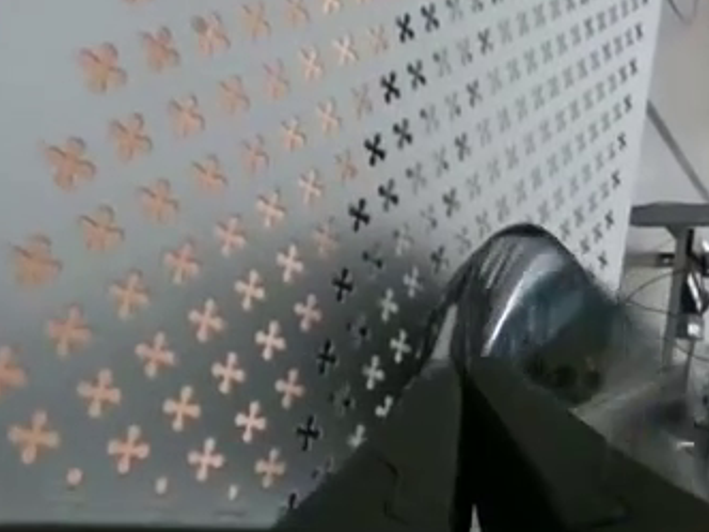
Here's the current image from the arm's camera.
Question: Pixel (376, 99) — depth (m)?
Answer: 0.16 metres.

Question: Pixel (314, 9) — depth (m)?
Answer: 0.15 metres.

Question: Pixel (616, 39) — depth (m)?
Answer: 0.26 metres.

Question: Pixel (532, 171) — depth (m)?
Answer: 0.22 metres.

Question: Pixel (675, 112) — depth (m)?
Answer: 3.03 metres.

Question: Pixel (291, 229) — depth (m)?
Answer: 0.14 metres.

